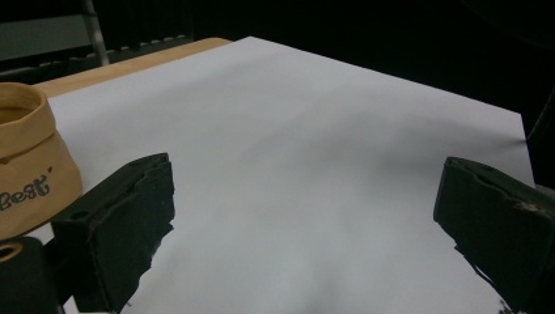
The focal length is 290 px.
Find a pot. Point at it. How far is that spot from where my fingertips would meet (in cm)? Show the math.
Where the fingertips would meet: pixel (301, 176), depth ≈ 11.4 cm
Pot: pixel (25, 162), depth ≈ 16.9 cm
Ahead = object depth − fingertip depth = 16.9 − 11.4 = 5.5 cm
Right of the fingertips ≈ -16.1 cm
Down from the fingertips ≈ -0.4 cm
Distance = √(ahead² + right² + down²) = √(5.5² + (-16.1)² + (-0.4)²) = 17.0 cm
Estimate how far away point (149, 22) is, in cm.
222.4
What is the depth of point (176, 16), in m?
2.387
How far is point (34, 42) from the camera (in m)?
1.366
